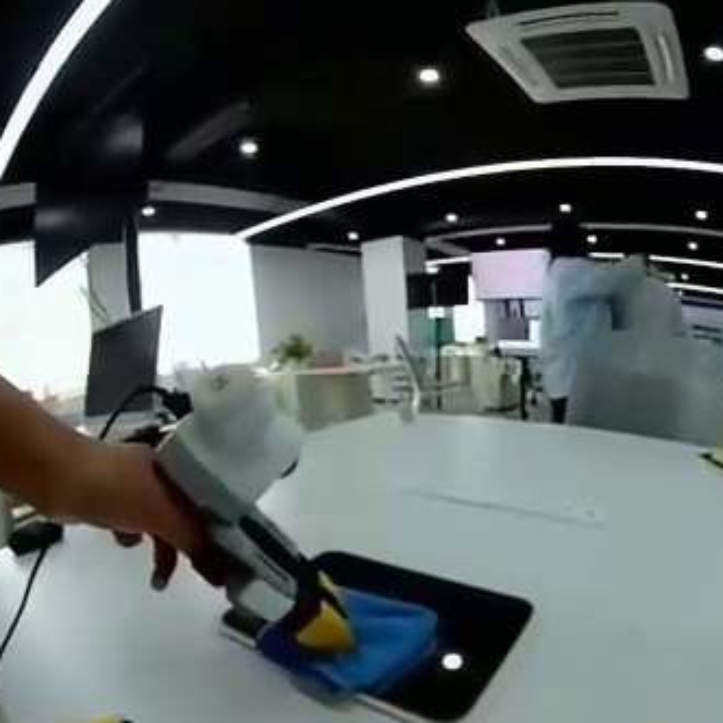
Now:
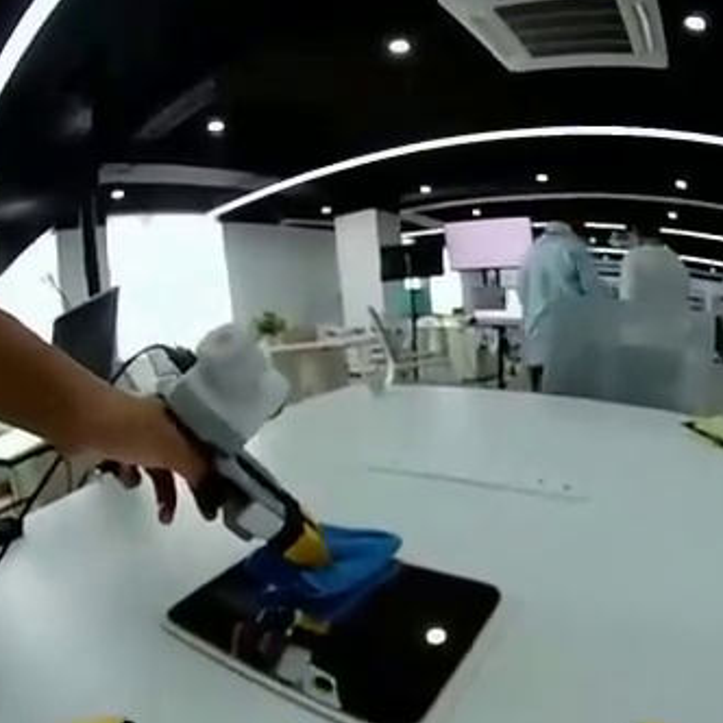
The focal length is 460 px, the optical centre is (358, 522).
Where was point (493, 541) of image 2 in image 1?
[520, 562]
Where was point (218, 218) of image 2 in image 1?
[247, 240]
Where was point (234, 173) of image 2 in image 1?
[263, 195]
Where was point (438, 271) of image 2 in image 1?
[463, 300]
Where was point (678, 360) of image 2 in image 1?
[696, 393]
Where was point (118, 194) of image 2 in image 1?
[149, 212]
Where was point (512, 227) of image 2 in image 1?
[535, 258]
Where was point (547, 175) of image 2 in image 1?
[571, 205]
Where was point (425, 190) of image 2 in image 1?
[451, 218]
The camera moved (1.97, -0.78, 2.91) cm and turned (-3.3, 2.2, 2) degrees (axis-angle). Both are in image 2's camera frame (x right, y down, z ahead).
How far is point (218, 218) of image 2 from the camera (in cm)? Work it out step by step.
In image 1: (247, 240)
Lens distortion: too large to triangulate
Depth by eye ≈ 460.3 cm
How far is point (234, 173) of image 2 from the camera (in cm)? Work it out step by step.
In image 1: (263, 195)
Lens distortion: too large to triangulate
Depth by eye ≈ 361.0 cm
